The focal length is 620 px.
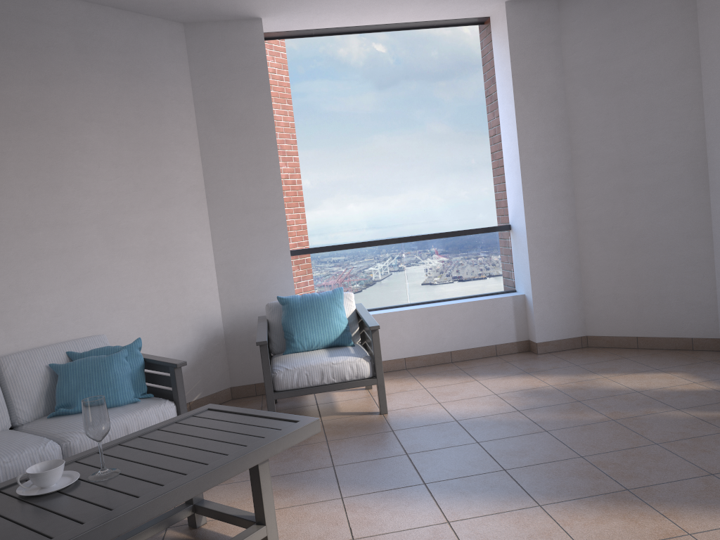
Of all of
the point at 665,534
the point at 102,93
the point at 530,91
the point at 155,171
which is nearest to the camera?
the point at 665,534

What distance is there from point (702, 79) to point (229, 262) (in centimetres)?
377

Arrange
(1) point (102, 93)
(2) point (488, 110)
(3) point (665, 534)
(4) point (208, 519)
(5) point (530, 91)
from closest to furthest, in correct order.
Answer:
1. (3) point (665, 534)
2. (4) point (208, 519)
3. (1) point (102, 93)
4. (5) point (530, 91)
5. (2) point (488, 110)

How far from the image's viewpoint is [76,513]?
6.39 feet

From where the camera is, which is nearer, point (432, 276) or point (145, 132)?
point (145, 132)

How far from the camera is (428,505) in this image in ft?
9.02

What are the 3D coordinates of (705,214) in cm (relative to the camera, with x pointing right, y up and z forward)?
(257, 42, 465)

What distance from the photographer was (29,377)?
344cm

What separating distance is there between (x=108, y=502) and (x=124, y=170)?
2768 mm

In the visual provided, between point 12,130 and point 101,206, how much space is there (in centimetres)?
68

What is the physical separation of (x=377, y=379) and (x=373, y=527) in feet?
4.99

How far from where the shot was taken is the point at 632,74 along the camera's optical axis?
4824 mm

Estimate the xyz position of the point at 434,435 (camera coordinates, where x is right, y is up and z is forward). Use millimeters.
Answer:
(433, -957, 3604)

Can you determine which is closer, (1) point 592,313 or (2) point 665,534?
(2) point 665,534

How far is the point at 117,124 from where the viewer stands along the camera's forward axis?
4.22 metres

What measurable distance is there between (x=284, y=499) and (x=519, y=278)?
10.4 feet

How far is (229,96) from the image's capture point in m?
4.77

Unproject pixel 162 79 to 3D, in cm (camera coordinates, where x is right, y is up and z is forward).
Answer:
(-143, 138, 452)

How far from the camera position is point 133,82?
171 inches

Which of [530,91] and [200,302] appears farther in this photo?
[530,91]

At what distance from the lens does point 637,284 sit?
4999 millimetres

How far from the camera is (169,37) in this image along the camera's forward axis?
4.59 m

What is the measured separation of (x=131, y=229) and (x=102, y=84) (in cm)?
98
